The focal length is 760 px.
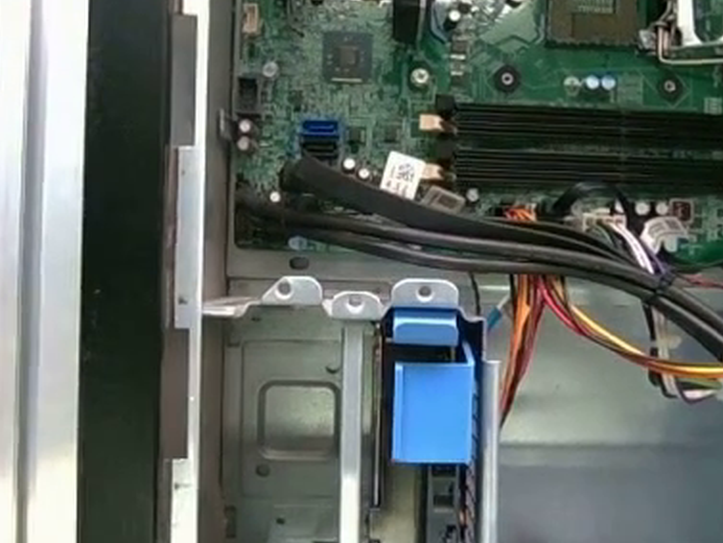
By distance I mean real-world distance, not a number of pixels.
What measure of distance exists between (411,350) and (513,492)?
0.18 m

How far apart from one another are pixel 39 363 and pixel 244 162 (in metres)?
0.13

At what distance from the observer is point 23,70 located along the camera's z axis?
361 millimetres

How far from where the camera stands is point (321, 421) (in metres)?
0.35

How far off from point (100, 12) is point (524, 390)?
249mm

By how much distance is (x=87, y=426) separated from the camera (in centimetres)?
18.2

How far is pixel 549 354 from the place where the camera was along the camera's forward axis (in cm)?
35.4

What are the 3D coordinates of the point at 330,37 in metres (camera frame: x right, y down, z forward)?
(-0.013, -0.103, 0.339)

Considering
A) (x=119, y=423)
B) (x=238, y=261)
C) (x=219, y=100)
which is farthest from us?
(x=238, y=261)

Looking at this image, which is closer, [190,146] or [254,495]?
[190,146]

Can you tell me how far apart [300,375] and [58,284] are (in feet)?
0.39

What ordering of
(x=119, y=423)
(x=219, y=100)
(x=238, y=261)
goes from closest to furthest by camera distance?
1. (x=119, y=423)
2. (x=219, y=100)
3. (x=238, y=261)

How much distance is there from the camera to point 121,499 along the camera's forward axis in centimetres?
18.2

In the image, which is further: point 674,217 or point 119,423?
point 674,217

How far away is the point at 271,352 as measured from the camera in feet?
1.16

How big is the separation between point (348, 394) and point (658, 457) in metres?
0.22

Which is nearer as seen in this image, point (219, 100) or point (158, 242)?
point (158, 242)

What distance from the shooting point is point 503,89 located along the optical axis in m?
0.34

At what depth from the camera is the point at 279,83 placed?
339 mm

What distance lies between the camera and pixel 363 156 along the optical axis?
0.34 meters

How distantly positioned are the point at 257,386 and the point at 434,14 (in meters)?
0.18

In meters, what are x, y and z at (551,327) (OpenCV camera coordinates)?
(0.090, 0.026, 0.354)

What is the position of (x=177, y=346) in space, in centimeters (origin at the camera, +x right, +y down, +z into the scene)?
(-4.4, 1.8, 18.8)
